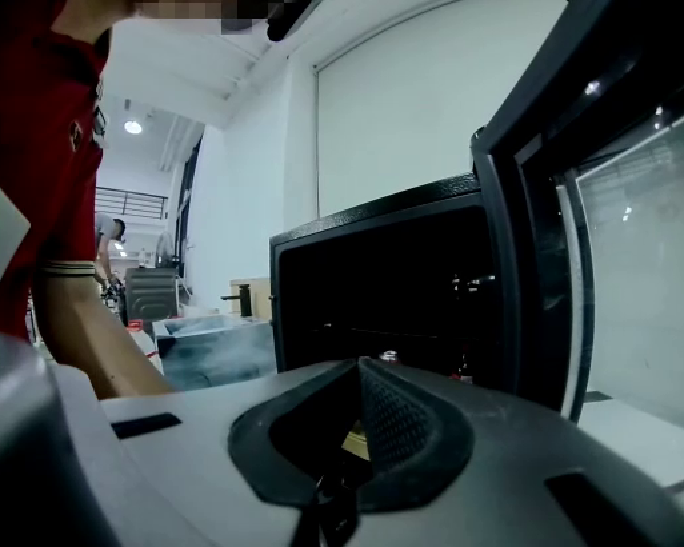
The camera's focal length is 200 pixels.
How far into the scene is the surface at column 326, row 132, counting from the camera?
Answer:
The estimated depth of the surface at column 326, row 132 from the camera is 1.118 m.
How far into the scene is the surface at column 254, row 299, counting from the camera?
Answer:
The estimated depth of the surface at column 254, row 299 from the camera is 1.106 m.
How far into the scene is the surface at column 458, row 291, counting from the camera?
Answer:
The estimated depth of the surface at column 458, row 291 from the camera is 0.216 m.
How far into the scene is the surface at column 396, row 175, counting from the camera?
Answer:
The estimated depth of the surface at column 396, row 175 from the camera is 0.849 m.
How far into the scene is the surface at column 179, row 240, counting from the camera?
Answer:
The estimated depth of the surface at column 179, row 240 from the camera is 4.131 m.
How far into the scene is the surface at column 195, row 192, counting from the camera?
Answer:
The estimated depth of the surface at column 195, row 192 from the camera is 2.357 m.
